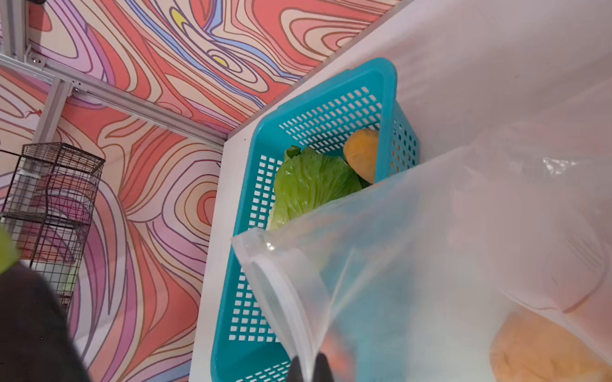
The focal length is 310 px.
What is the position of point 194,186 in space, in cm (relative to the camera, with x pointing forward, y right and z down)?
(85.3, -30.3, -1.2)

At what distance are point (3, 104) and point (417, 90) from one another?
79.4 centimetres

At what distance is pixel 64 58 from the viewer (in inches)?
26.93

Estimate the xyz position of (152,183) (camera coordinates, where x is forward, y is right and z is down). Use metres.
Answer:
(0.785, -0.384, -0.019)

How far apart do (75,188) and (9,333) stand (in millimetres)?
680

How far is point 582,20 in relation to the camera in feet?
0.89

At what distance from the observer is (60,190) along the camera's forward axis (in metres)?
0.64

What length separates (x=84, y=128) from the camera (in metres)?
0.72

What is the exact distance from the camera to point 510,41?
1.045ft

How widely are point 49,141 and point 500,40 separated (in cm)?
80.5

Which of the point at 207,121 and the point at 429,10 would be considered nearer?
the point at 429,10

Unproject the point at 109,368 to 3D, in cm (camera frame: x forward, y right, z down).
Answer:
(65.5, -41.1, 34.9)

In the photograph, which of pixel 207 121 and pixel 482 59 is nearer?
pixel 482 59

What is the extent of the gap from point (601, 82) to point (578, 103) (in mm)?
20

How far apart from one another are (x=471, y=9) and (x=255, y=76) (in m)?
0.44

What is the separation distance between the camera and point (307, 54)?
60.4 cm

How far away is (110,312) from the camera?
2.220 feet

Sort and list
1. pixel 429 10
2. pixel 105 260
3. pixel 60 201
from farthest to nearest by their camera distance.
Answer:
1. pixel 105 260
2. pixel 60 201
3. pixel 429 10

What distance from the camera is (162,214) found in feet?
2.57

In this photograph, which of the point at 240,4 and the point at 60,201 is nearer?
the point at 240,4

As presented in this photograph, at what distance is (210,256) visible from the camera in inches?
29.69

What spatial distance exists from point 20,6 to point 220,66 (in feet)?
1.07

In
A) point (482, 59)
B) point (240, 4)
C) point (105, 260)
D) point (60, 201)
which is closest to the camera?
point (482, 59)
